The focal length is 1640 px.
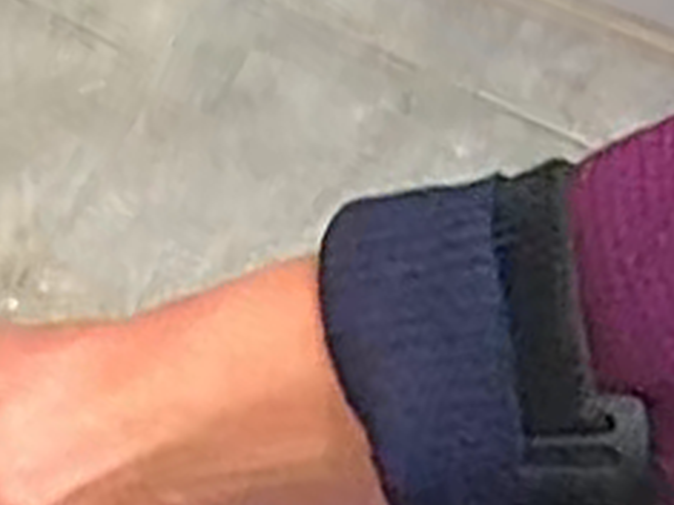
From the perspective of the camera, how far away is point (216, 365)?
0.352 m

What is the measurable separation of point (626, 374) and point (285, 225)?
30.2 cm

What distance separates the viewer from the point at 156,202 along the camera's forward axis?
64.5cm

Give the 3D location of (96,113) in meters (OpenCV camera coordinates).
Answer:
(-0.098, -0.057, 0.664)

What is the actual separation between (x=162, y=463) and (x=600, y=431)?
0.310 ft

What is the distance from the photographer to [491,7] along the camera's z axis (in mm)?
714

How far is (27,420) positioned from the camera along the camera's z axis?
357 millimetres

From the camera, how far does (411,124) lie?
2.081ft

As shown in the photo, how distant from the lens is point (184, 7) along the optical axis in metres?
0.690

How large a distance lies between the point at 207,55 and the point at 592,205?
0.353 m

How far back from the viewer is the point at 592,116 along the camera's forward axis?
2.189 feet

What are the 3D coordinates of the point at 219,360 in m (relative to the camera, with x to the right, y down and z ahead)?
(-0.025, 0.023, 0.351)

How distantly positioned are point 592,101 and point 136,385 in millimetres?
354

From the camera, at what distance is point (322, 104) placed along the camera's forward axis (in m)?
0.657

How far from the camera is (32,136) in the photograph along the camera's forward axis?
649 millimetres

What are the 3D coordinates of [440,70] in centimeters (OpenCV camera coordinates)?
(4.2, -7.5, 68.1)
